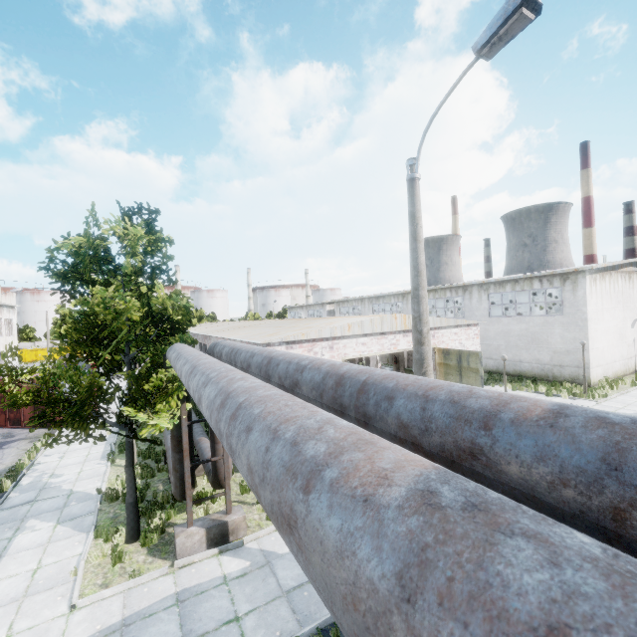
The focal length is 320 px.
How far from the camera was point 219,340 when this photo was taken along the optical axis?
8.29 m

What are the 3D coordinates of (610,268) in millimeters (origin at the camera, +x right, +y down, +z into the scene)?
(21296, -3664, 23219)

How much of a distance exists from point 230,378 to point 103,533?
32.4ft

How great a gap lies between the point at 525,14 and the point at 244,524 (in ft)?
38.8

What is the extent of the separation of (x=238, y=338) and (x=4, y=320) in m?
55.1

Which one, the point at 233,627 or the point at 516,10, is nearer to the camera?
the point at 516,10

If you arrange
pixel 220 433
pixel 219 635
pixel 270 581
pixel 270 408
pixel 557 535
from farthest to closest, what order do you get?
pixel 270 581 → pixel 219 635 → pixel 220 433 → pixel 270 408 → pixel 557 535

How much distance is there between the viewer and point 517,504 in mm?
821

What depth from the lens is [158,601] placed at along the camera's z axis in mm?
6793

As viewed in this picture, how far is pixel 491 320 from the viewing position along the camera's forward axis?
2742cm

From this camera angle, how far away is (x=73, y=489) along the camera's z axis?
1177 centimetres

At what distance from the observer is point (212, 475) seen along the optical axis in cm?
922

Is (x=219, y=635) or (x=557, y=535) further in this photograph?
(x=219, y=635)

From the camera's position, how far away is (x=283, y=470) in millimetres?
1325

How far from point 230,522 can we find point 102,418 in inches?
172

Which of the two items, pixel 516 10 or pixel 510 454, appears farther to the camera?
pixel 516 10

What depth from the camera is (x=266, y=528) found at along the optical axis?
29.5 feet

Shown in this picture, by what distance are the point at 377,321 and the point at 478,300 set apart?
18.5 m

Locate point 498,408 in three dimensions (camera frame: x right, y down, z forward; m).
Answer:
(0.94, 0.47, 1.67)

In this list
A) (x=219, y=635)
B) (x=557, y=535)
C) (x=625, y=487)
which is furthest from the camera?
(x=219, y=635)

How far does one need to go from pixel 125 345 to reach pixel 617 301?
103 ft

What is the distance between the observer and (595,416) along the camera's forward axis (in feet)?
4.54

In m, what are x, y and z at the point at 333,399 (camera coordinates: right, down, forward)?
(0.14, 0.73, 2.88)
